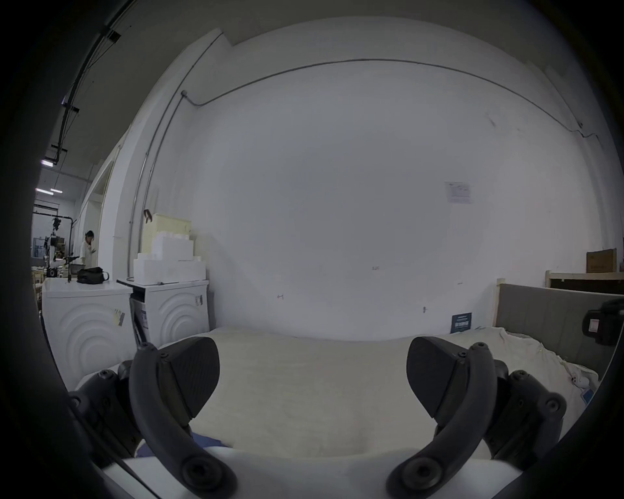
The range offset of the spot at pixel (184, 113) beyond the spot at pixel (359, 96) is 0.36 metres.
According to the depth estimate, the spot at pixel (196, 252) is 1.49 metres from the camera.
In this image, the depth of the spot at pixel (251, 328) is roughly 1.25 metres.
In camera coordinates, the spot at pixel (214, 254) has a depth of 1.43 metres.
